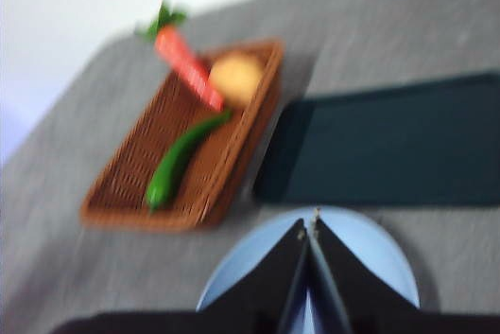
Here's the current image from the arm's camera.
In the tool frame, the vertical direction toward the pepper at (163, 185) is down.
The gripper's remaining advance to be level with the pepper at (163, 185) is 32.7 cm.
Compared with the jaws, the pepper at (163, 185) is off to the left.
